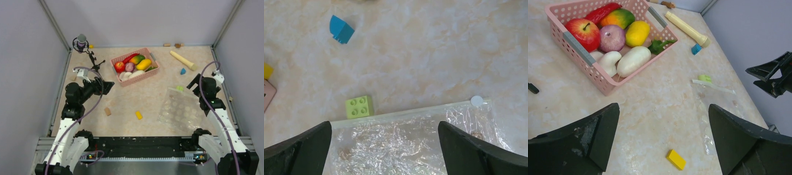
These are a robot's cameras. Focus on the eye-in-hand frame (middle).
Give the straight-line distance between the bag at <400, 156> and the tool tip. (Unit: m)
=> approximately 0.147 m
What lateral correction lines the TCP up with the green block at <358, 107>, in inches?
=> 1.8 in to the left
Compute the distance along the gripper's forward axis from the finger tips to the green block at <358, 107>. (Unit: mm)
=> approximately 98 mm
